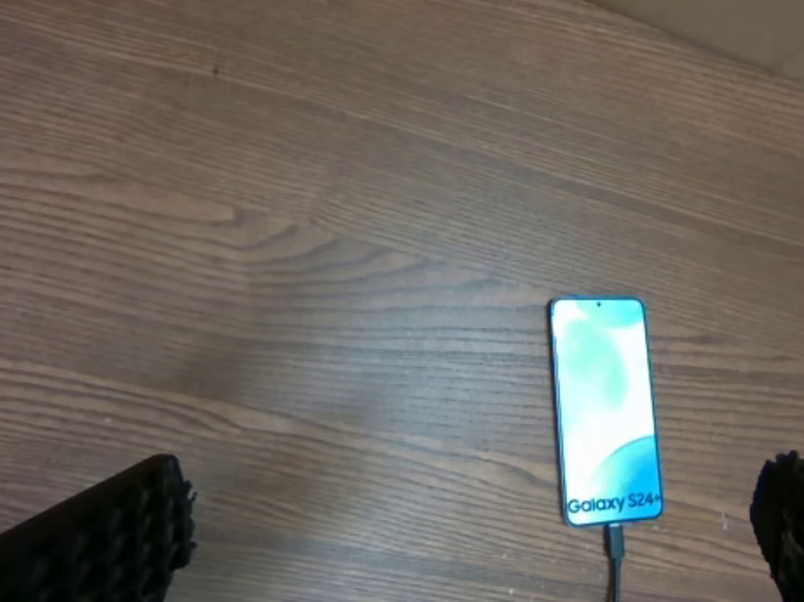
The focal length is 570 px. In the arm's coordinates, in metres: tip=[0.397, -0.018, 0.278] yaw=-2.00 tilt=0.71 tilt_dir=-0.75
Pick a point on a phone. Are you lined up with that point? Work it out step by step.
Phone: at (597, 323)
Spot straight below the gripper: (342, 429)
Error right in the image ≈ 0.178 m
Error up in the image ≈ 0.076 m
Image right, in the arm's axes = (cos(yaw), sin(yaw)) = (cos(-2.00), sin(-2.00)) = (-0.416, -0.909)
Image up, in the arm's axes = (-sin(yaw), cos(yaw)) = (0.909, -0.416)
Move = error right × image right + error up × image up = 0.178 × (-0.416, -0.909) + 0.076 × (0.909, -0.416) = (-0.005, -0.193) m
Target = tip + move = (0.397, -0.018) + (-0.005, -0.193) = (0.392, -0.211) m
Length of the move = √((-0.005)² + (-0.193)²) = 0.193 m
Lined up (within 0.02 m)? 0.193 ≥ 0.02, so no
